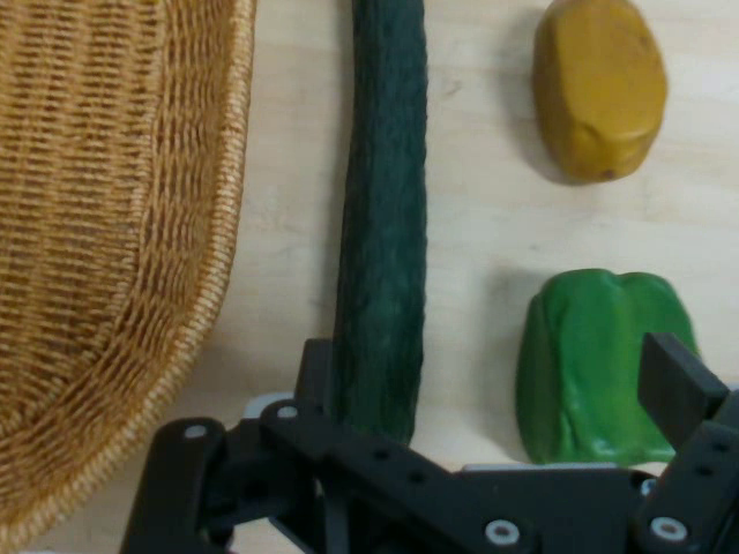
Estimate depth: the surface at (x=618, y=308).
It's about 255 millimeters away.

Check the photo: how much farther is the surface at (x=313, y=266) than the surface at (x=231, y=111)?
Close to 46 millimeters.

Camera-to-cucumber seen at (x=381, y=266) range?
271 millimeters from the camera.

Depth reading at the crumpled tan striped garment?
I can't find the crumpled tan striped garment in this picture.

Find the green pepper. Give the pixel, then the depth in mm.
(x=601, y=364), 249 millimeters

